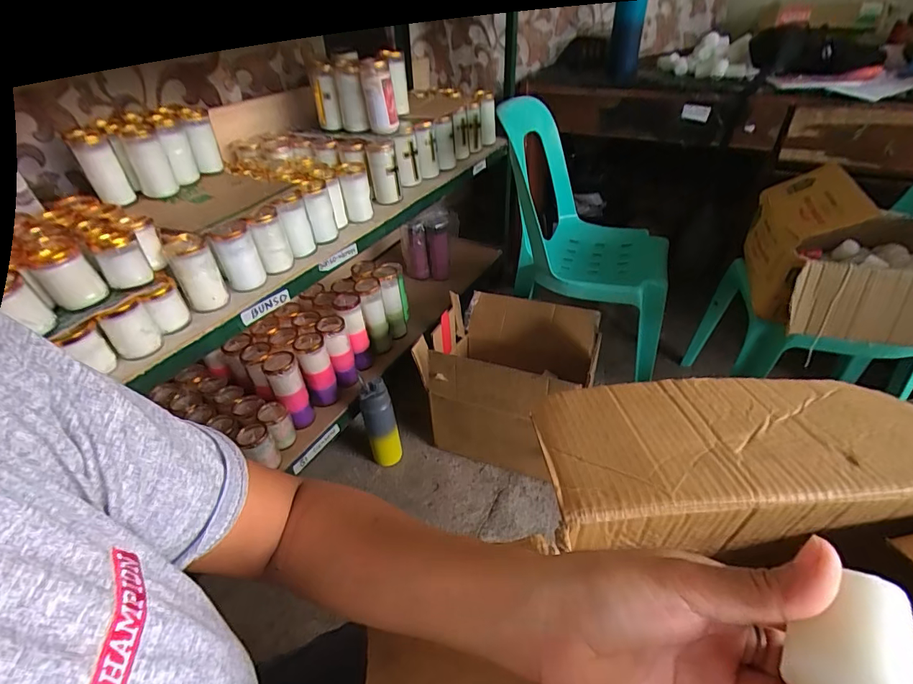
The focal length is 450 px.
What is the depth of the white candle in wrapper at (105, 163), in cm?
82.2
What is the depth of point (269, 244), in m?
0.820
